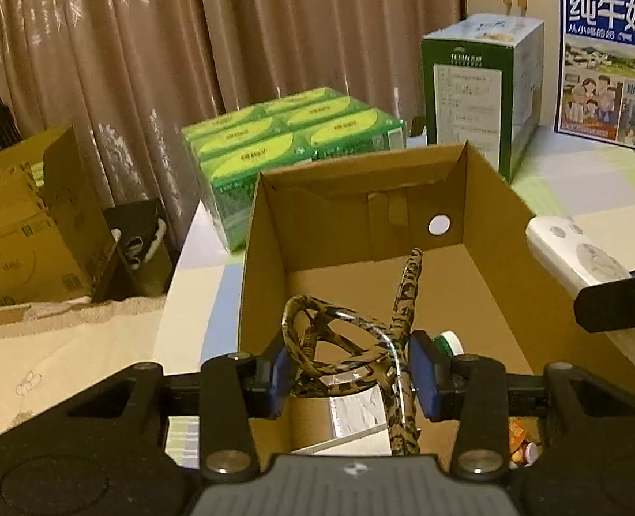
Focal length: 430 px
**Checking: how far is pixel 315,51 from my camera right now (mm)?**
1383 mm

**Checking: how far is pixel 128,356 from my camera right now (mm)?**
780 mm

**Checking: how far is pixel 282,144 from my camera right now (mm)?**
530 mm

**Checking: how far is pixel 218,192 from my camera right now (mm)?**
478 mm

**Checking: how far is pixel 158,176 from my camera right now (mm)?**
1616 mm

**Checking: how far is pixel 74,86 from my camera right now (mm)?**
1348 mm

